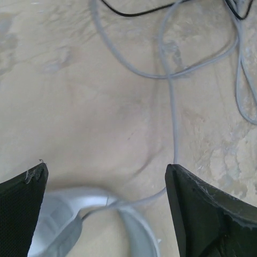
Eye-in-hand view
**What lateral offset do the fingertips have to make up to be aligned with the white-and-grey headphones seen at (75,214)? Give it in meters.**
left by 0.039 meters

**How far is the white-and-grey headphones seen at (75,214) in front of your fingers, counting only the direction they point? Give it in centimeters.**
0.8 centimeters

